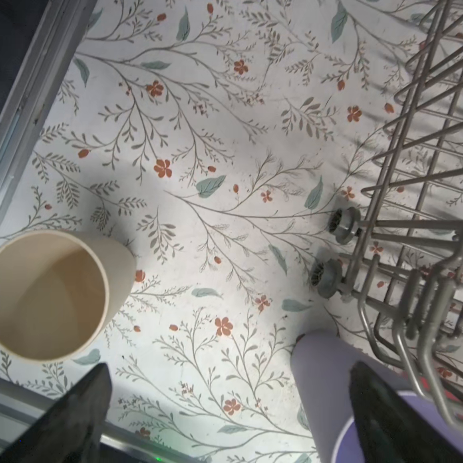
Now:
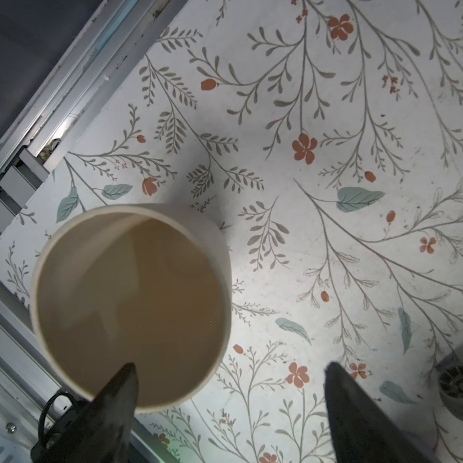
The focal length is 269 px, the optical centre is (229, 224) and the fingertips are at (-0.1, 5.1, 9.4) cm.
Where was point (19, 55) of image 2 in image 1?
out of view
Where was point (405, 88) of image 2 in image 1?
[209, 109]
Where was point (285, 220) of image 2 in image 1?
[169, 220]
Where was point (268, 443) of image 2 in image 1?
[225, 391]
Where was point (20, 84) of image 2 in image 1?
out of view
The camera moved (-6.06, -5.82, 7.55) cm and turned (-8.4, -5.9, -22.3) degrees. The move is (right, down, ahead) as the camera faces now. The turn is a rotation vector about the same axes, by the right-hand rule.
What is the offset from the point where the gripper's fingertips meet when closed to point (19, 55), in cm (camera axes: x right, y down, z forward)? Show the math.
In image 1: out of view, so can't triangulate
Estimated depth ≈ 20.8 cm
Right of the camera ≈ -16.3 cm
Down from the camera ≈ -12.3 cm
From the fingertips = (right, down, depth) - fingertips = (-16.3, -12.3, 20.8) - (-0.1, 5.1, 9.4) = (-16.2, -17.4, 11.4) cm
Between the fingers? no
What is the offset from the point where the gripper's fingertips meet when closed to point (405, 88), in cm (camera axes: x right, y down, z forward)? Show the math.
In image 1: (209, 109)
Lens distortion: small
With the camera's turn undone = (209, 109) rotated by (8.4, 5.9, 22.3) degrees = (293, 66)
Parallax in x = 293 - 405 = -112 px
Pixels from centre = 293 - 229 = 64 px
Depth = (focal length × move right - pixels from centre × move ahead) / parallax = (269 × (-6.06) - 64 × 7.55) / (-112) = (-1630.14 - 483.2) / (-112) = -2113.34 / (-112) = 18.9 cm
Right of the camera ≈ 12.4 cm
Down from the camera ≈ -8.9 cm
From the fingertips = (right, down, depth) - fingertips = (12.4, -8.9, 18.9) - (-0.1, 5.1, 9.4) = (12.5, -14.0, 9.5) cm
Between the fingers? no
